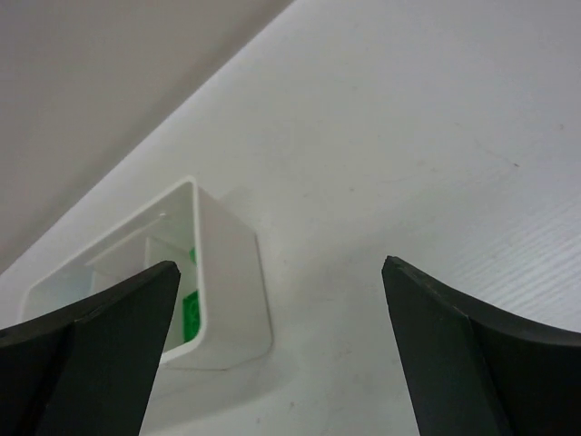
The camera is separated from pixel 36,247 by 65 cm.
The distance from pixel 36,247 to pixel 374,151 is 65 cm.
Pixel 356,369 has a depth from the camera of 26 cm.
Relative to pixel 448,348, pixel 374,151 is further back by 23 cm.
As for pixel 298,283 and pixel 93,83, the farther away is pixel 93,83.
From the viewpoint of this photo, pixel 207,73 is 55 cm away.
